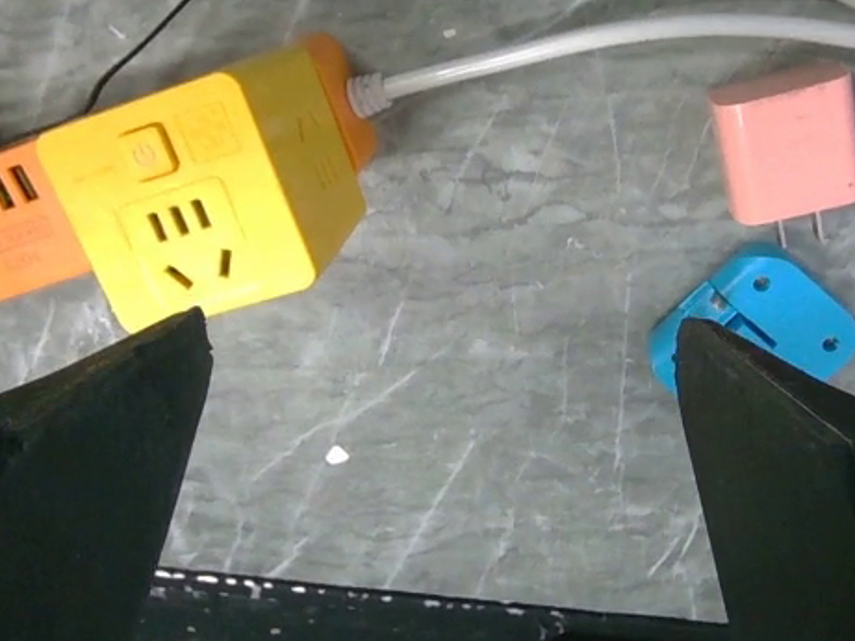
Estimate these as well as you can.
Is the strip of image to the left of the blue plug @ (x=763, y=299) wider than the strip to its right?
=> yes
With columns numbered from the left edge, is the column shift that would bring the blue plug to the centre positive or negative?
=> negative
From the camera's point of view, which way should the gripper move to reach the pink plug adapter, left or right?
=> right
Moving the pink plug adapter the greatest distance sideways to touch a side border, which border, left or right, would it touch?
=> left
